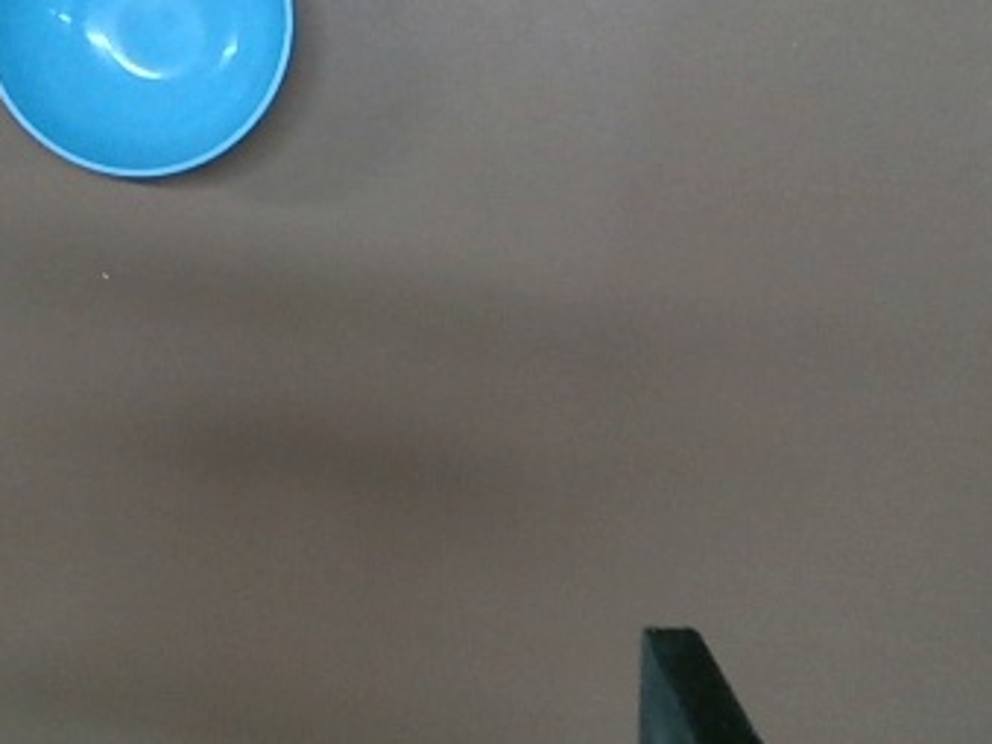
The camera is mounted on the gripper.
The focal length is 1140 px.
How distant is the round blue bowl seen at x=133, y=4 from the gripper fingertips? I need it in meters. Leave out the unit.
0.403
